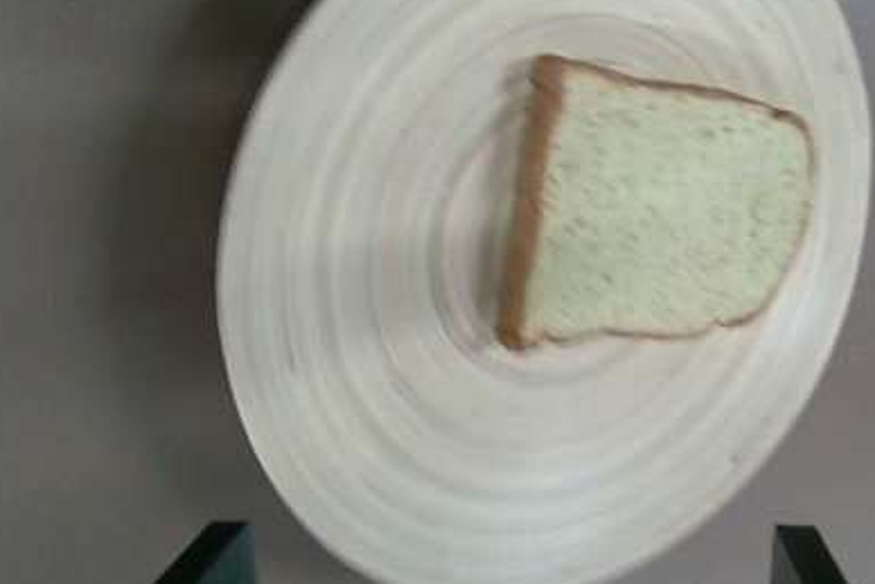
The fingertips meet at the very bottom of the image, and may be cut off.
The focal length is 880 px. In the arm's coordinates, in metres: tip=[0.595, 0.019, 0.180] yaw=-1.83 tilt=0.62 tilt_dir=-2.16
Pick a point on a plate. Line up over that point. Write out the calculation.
Plate: at (359, 373)
Spot straight below the gripper: (274, 332)
Offset right in the picture ≈ 0.032 m
Offset up in the picture ≈ -0.029 m
Picture right, in the arm's axes = (cos(yaw), sin(yaw)) = (cos(-1.83), sin(-1.83)) = (-0.256, -0.967)
Picture up, in the arm's axes = (-sin(yaw), cos(yaw)) = (0.967, -0.256)
Move = offset right × picture right + offset up × picture up = 0.032 × (-0.256, -0.967) + (-0.029) × (0.967, -0.256) = (-0.036, -0.024) m
Target = tip + move = (0.595, 0.019) + (-0.036, -0.024) = (0.559, -0.005) m
Length of the move = √((-0.036)² + (-0.024)²) = 0.043 m
Lined up already (within 0.02 m)? 0.043 ≥ 0.02, so no
